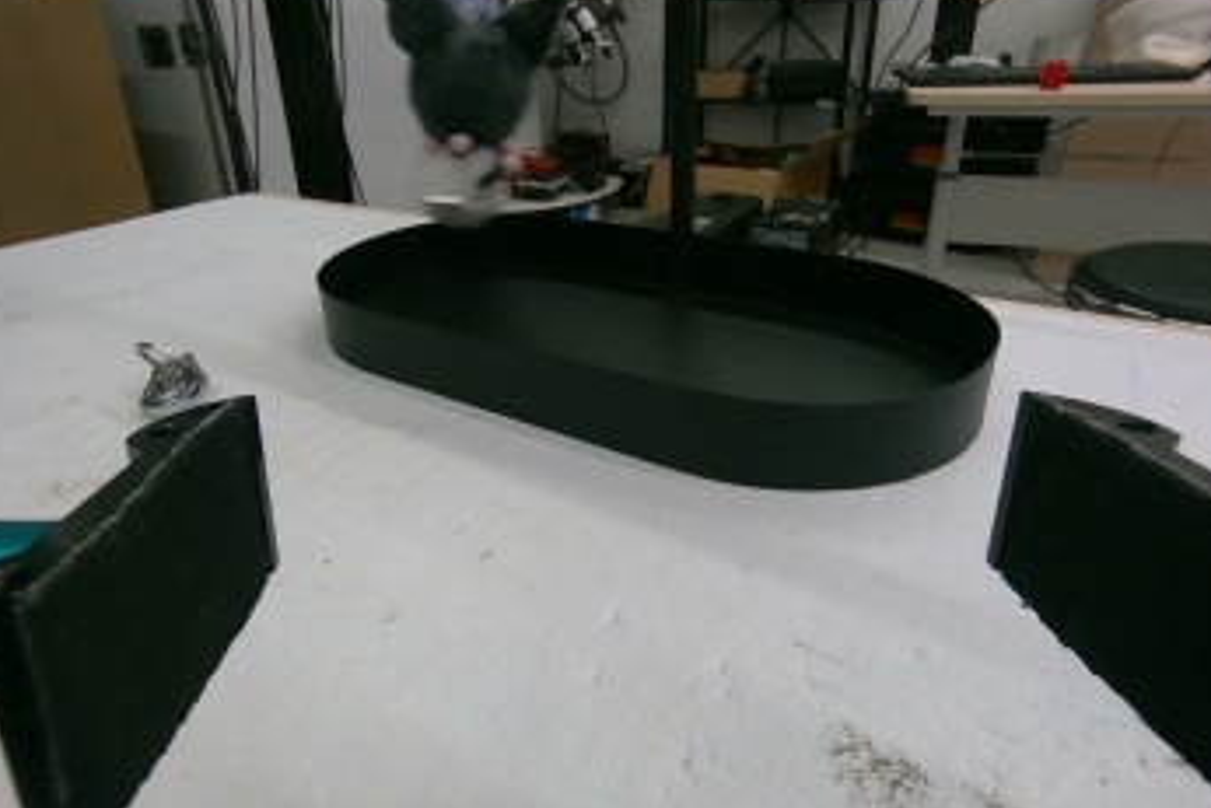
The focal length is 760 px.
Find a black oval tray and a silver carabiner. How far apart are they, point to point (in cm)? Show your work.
Black oval tray: pixel (666, 351), depth ≈ 32.3 cm
Silver carabiner: pixel (169, 379), depth ≈ 31.0 cm
Gap across the image ≈ 20.5 cm
Depth gap = 32.3 − 31.0 = 1.3 cm
Straight-line distance = √(gap across the image² + depth gap²) = √(20.5² + 1.3²) = 20.5 cm
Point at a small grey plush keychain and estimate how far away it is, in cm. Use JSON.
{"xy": [474, 85], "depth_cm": 34.5}
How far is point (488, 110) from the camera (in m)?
0.349
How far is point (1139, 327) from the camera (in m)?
0.329
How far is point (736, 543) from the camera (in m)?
0.207
